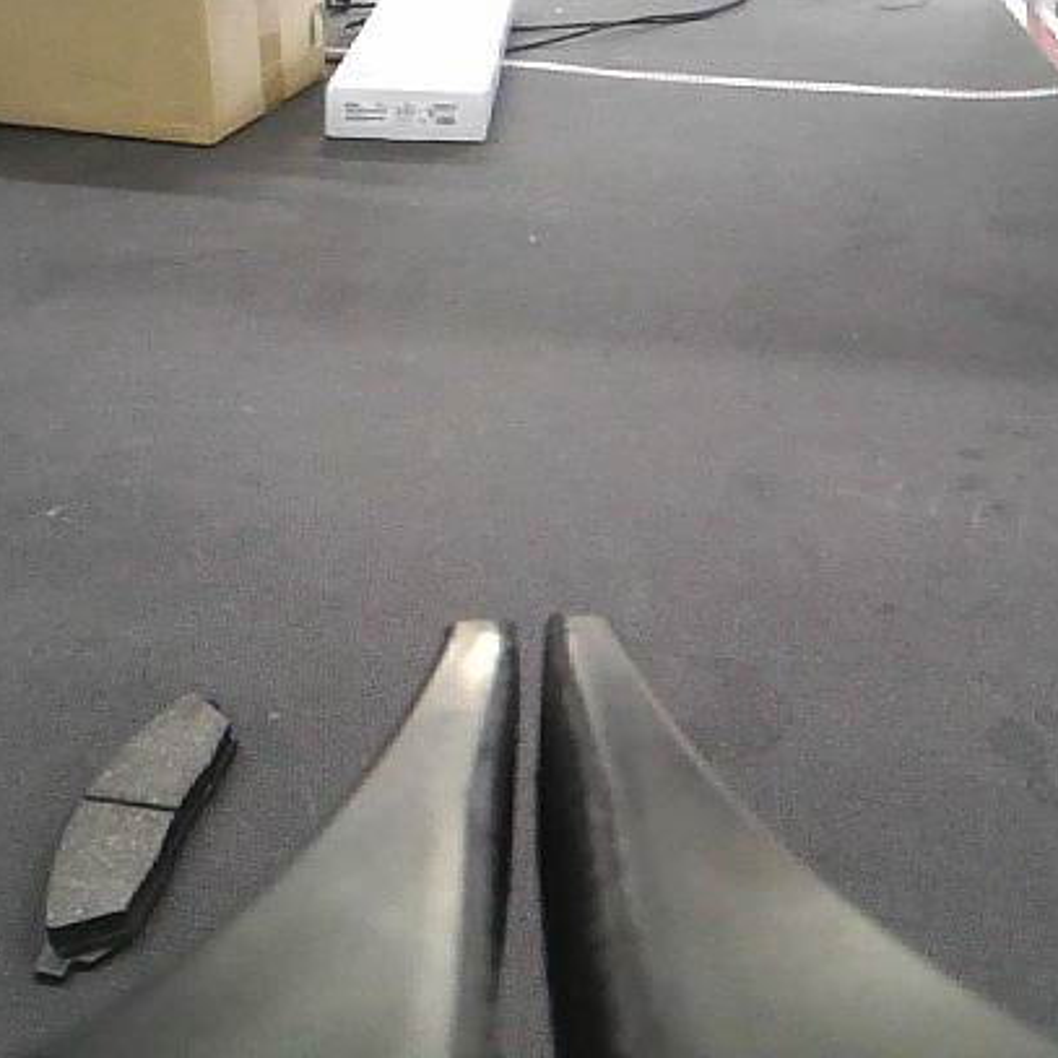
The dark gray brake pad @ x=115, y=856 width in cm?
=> The real-world width of the dark gray brake pad @ x=115, y=856 is close to 3.8 centimetres.
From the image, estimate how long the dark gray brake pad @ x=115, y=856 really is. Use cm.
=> A ruler laid along the dark gray brake pad @ x=115, y=856 would read about 10.6 centimetres.
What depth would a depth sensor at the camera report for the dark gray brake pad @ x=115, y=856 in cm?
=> In camera coordinates, the dark gray brake pad @ x=115, y=856 has a depth of 40.4 centimetres.
